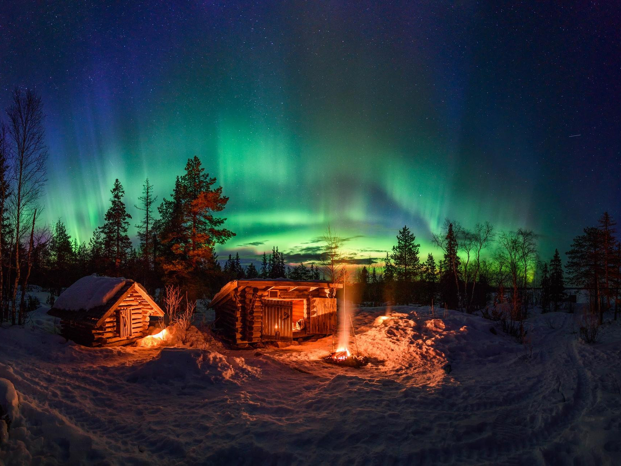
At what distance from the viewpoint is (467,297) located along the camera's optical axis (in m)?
35.5

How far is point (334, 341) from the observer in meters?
18.3

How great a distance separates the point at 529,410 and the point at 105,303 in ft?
58.9

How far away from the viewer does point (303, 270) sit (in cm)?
6519

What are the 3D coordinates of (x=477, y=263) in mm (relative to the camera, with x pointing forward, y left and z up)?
(34184, -18846, -3549)

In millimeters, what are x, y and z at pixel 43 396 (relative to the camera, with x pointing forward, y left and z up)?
(8176, 6697, -4144)

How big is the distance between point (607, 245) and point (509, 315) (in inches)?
539

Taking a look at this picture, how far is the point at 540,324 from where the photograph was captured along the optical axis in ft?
67.7

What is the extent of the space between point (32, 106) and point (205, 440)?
21.2 metres

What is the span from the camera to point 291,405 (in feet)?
28.7

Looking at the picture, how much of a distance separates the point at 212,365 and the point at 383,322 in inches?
459

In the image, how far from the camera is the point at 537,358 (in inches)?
500

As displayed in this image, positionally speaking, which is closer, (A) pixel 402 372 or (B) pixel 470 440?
(B) pixel 470 440

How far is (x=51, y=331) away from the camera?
18.0 meters

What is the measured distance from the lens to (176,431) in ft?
23.0

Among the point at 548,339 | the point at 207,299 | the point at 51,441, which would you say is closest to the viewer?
the point at 51,441

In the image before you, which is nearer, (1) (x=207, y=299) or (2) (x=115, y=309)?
(2) (x=115, y=309)

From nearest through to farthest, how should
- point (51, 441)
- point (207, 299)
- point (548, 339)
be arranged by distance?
point (51, 441) → point (548, 339) → point (207, 299)

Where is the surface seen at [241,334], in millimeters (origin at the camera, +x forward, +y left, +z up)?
(17188, 3715, -5584)

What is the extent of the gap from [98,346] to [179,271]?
9.18 metres

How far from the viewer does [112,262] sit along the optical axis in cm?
3327

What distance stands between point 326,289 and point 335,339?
3.05m

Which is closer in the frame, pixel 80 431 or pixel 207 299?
pixel 80 431
